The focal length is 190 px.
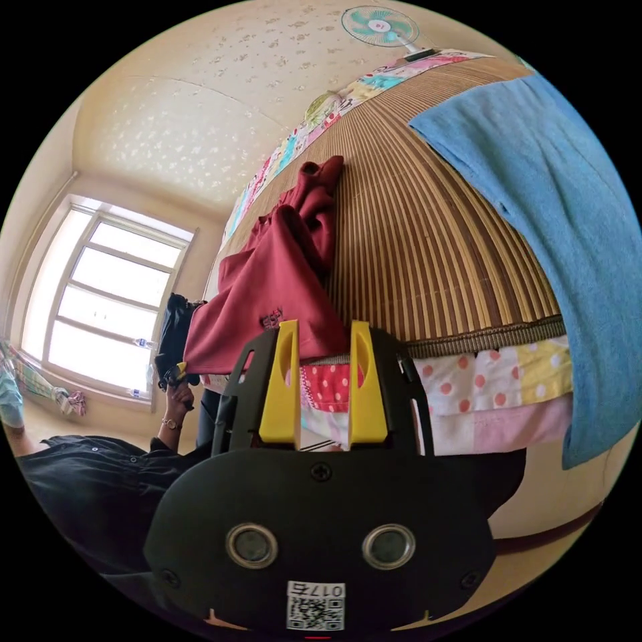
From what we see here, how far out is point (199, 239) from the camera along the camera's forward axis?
232.1 centimetres

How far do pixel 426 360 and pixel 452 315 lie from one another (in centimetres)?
5.8

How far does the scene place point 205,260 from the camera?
2.360 m

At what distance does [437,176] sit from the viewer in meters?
0.210

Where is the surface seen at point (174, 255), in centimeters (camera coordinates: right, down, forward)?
(-231.6, -112.7, 230.1)

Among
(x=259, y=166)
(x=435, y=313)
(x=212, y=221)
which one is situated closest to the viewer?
(x=435, y=313)

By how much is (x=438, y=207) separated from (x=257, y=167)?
2526 millimetres

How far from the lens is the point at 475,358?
5.95 inches

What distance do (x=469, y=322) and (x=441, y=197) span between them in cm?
19.4

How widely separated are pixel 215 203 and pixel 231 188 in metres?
0.441

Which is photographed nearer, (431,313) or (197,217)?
(431,313)

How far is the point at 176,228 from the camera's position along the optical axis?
2.115m

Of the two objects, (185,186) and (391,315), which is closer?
(391,315)

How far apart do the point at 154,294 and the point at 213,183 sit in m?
1.810

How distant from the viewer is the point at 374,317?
0.818ft

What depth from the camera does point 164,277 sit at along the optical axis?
7.202 ft

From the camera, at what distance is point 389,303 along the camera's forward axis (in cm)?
23.8

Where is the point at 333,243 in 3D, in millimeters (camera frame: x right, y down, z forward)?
(27, -167, 353)

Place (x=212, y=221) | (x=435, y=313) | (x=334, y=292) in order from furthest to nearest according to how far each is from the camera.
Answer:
(x=212, y=221), (x=334, y=292), (x=435, y=313)

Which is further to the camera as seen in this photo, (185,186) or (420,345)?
(185,186)

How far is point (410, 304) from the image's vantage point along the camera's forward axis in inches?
8.53

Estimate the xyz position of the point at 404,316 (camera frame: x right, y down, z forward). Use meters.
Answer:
(0.105, -0.013, 0.219)

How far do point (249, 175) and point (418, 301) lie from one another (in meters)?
2.706
